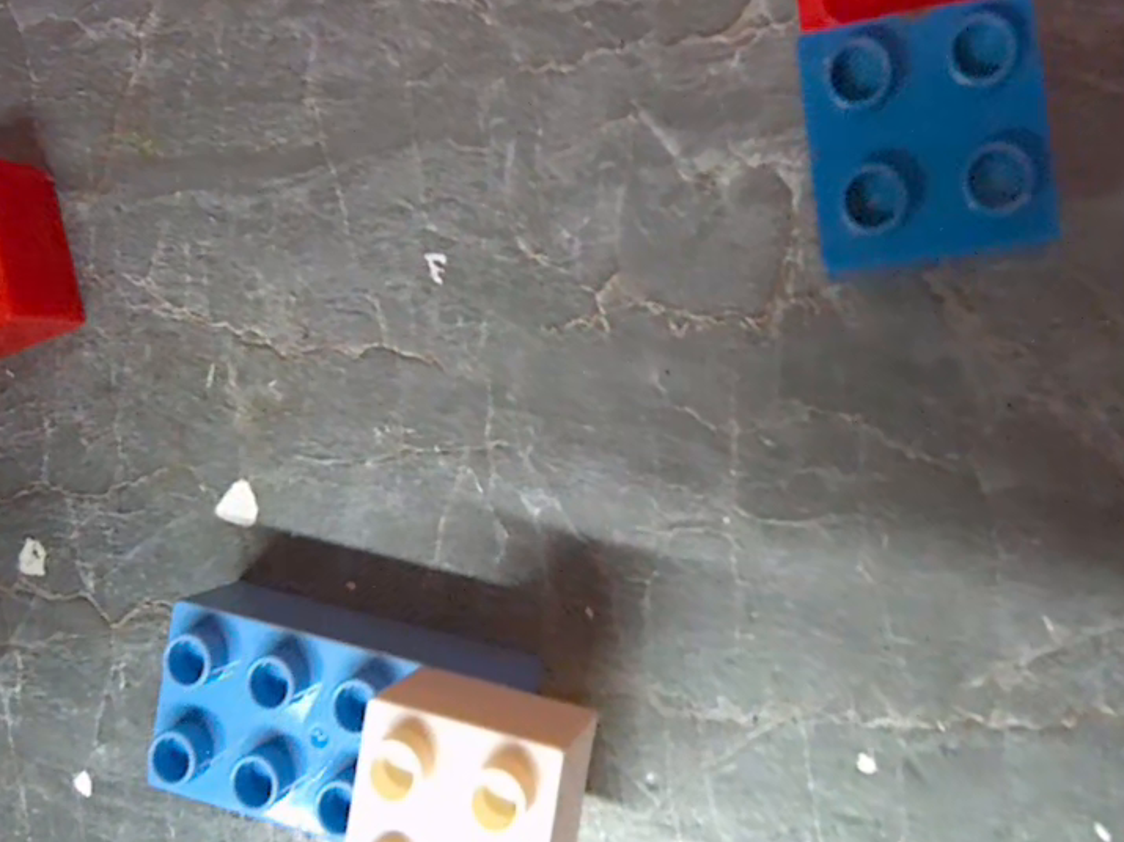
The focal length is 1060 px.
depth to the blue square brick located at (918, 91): 14.3 centimetres.
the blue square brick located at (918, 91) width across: 3.1 centimetres.
